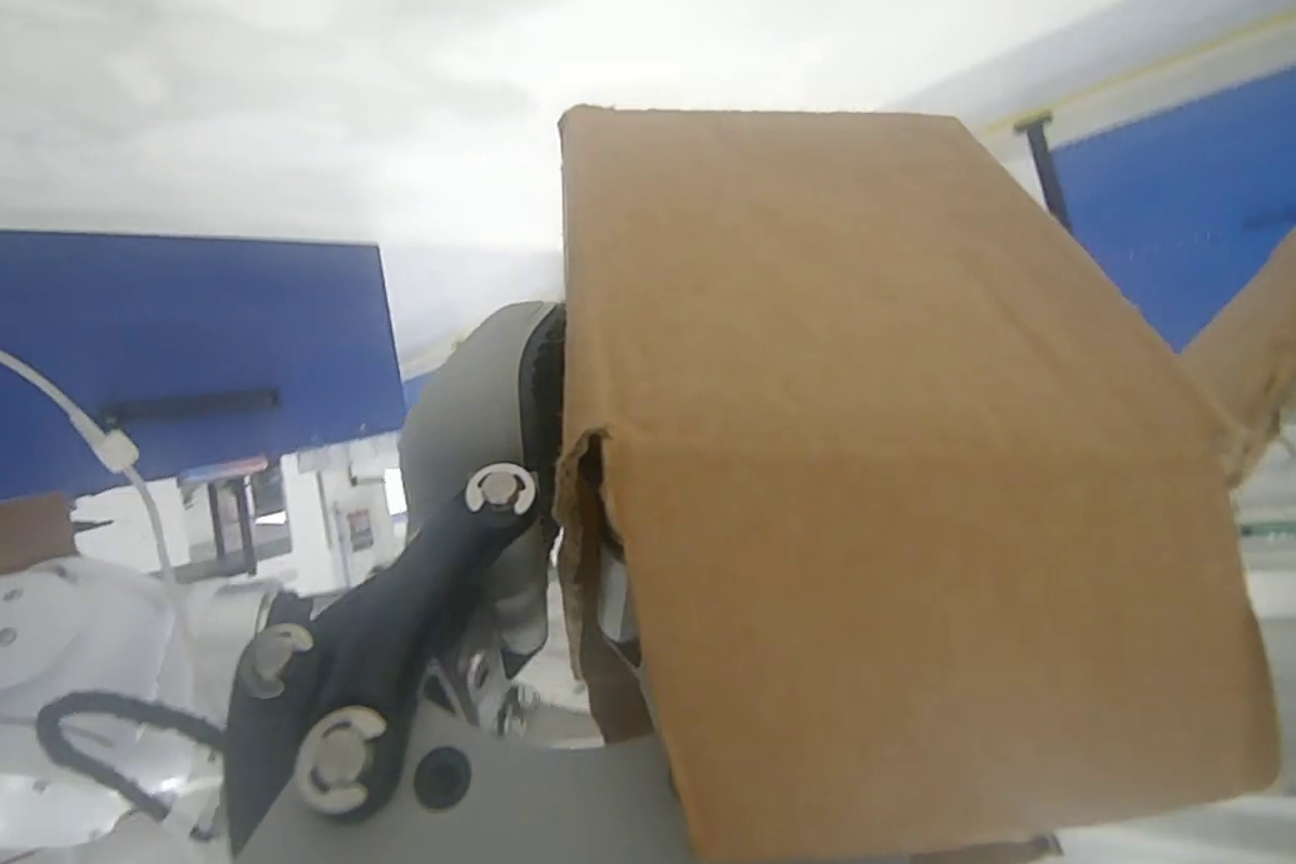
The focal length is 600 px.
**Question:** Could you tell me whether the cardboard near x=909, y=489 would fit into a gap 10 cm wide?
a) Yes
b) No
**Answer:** a)

